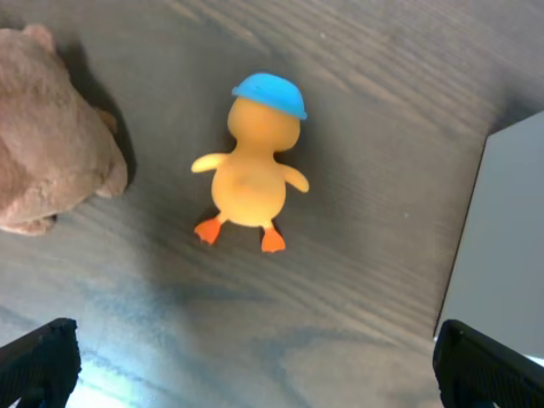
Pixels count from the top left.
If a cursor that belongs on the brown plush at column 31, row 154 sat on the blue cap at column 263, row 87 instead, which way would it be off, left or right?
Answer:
Right
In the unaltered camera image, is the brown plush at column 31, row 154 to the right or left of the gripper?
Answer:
Left
